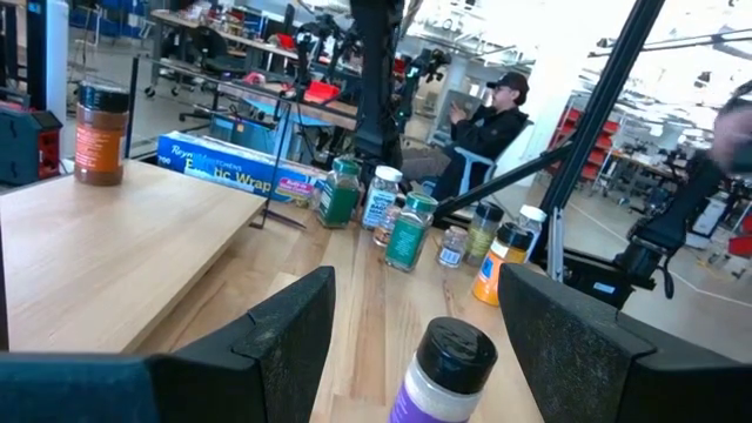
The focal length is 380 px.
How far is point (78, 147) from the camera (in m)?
0.399
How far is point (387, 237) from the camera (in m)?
0.612
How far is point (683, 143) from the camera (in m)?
4.006
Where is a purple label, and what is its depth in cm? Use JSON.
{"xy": [403, 403], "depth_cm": 23.1}
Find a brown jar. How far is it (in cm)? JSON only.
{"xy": [102, 100], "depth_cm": 38.3}
